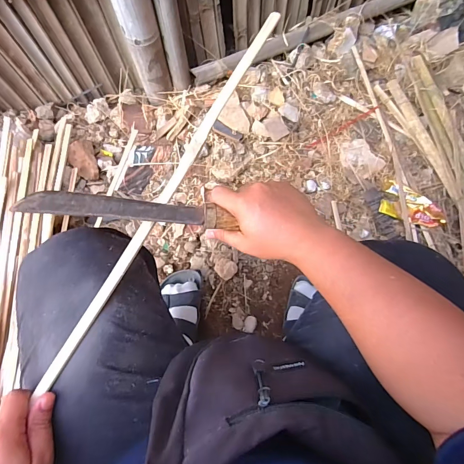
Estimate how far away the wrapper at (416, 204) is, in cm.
79.7
